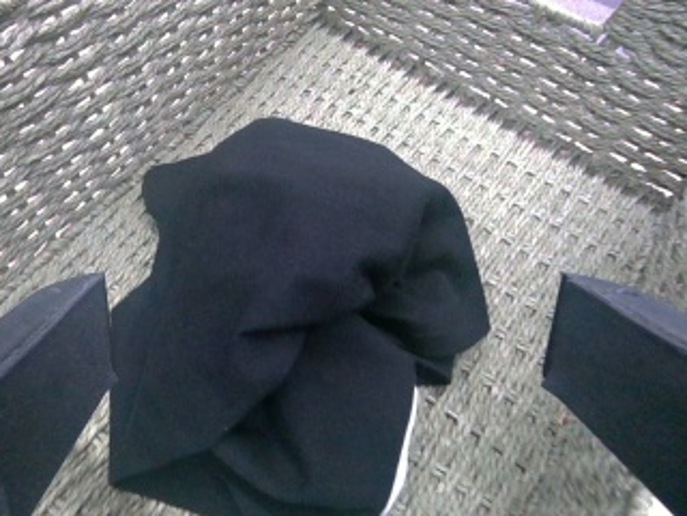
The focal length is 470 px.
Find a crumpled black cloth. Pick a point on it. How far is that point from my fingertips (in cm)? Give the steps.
Where the fingertips would meet: at (323, 284), depth ≈ 11.2 cm
Crumpled black cloth: at (295, 312), depth ≈ 13.7 cm
Ahead = object depth − fingertip depth = 13.7 − 11.2 = 2.5 cm
Right of the fingertips ≈ -0.6 cm
Down from the fingertips ≈ 1.0 cm
Straight-line distance = √(ahead² + right² + down²) = √(2.5² + (-0.6)² + 1.0²) = 2.8 cm
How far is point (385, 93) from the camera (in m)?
0.296
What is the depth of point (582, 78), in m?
0.253
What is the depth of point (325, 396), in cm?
15.3
